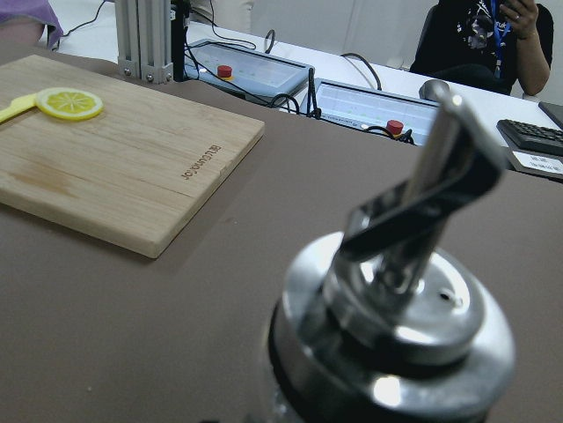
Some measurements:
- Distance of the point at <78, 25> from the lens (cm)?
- 103.0 cm
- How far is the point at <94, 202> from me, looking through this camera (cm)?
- 32.3 cm
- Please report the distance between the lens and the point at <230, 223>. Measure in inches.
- 13.9 in
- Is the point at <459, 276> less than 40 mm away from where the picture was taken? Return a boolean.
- false
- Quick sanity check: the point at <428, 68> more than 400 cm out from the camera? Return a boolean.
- false
